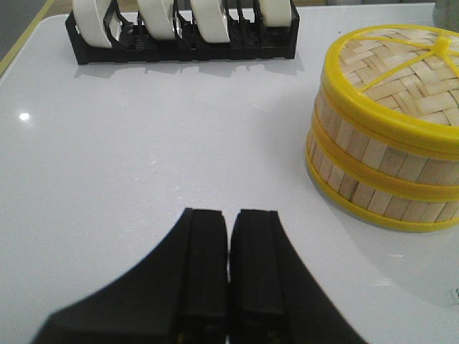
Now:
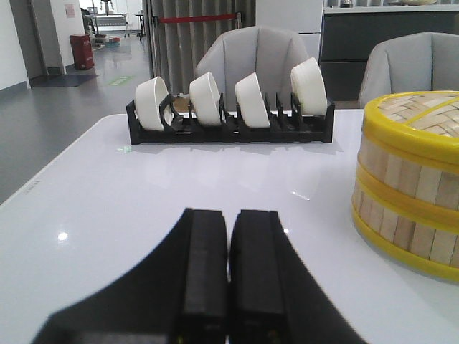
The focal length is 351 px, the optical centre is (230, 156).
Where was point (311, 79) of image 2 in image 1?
out of view
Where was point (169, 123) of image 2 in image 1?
[118, 38]
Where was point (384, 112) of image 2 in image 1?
[343, 67]
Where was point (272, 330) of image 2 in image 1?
on the gripper
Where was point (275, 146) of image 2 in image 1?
[236, 65]
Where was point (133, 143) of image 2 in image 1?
[79, 63]
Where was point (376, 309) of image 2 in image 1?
[317, 258]
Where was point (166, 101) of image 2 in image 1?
[110, 9]
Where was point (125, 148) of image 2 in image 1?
[72, 70]
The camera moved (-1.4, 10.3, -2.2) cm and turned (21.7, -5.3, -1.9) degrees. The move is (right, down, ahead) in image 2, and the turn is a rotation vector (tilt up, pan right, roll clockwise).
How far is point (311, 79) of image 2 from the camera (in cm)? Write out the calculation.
Match in image 1: out of view, so can't triangulate
Estimated depth ≈ 66.4 cm
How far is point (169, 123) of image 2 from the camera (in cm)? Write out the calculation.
Match in image 1: (118, 38)
Lens distortion: small
Without the rotation = (118, 38) rotated by (-21.7, 5.3, 1.9) degrees = (159, 173)
Parallax in y = 173 - 123 = 50 px
Pixels from centre = 173 - 156 = 17 px
Depth = (focal length · move down - pixels from centre · move ahead) / parallax = (351 · 10.3 - 17 · (-2.2)) / 50 = (3615.3 - (-37.4)) / 50 = 3652.7 / 50 = 73.1 cm
